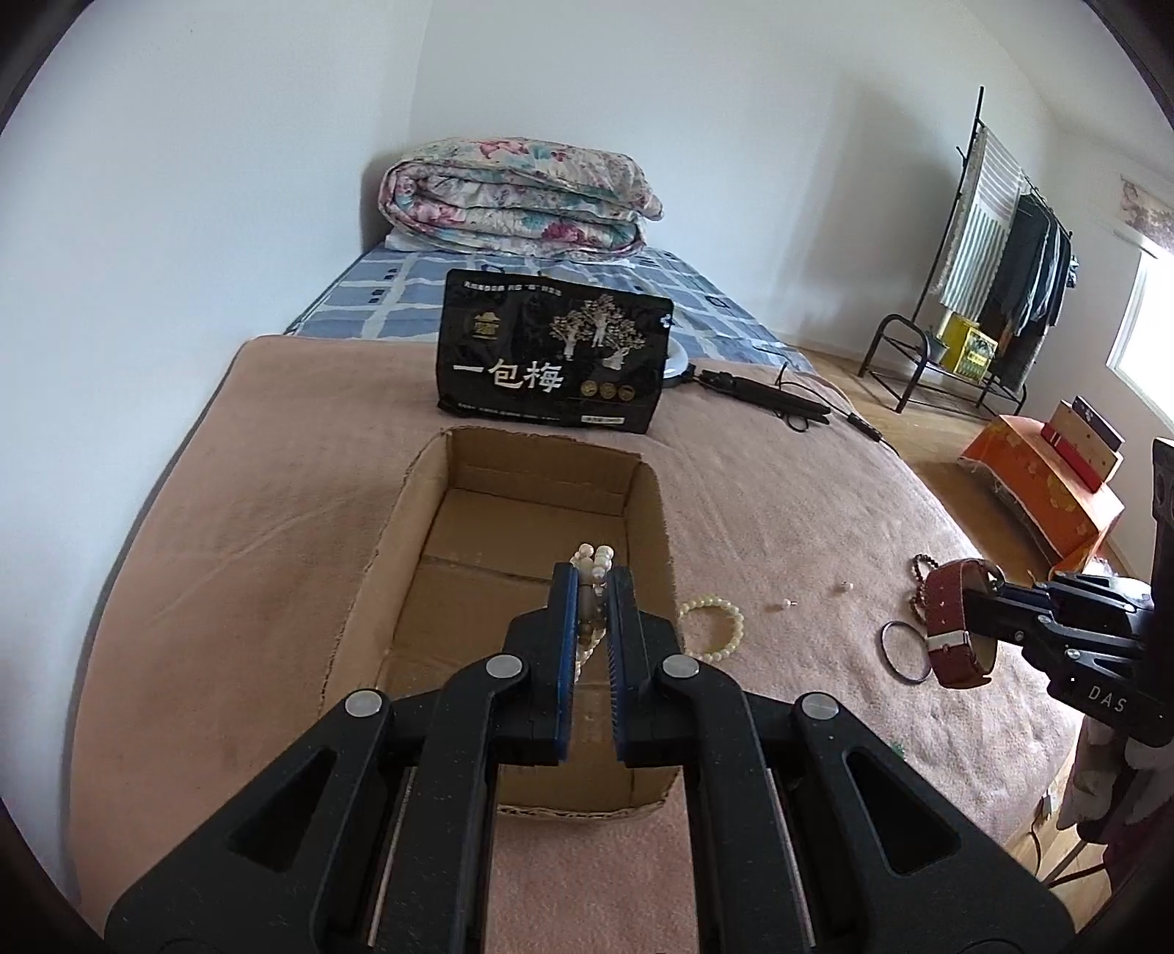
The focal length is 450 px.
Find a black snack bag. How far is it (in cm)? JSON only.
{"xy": [536, 349], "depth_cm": 44.4}
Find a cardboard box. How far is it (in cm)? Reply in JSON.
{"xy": [491, 508], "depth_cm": 36.0}
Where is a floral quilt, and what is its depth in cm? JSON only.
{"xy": [523, 197], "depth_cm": 100.2}
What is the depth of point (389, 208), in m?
0.901
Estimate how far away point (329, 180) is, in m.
0.637
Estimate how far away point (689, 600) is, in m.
0.330
